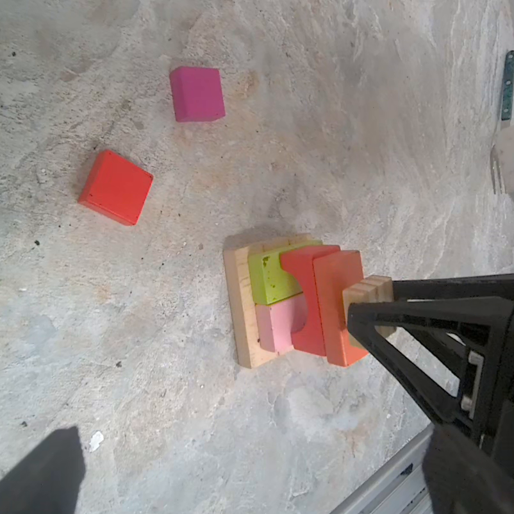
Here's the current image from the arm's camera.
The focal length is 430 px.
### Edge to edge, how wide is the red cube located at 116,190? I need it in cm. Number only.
3.2

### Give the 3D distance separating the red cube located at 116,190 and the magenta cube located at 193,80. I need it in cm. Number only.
8.4

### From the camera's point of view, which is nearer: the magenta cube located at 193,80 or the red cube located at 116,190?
red cube

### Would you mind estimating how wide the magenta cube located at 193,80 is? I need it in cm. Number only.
3.2

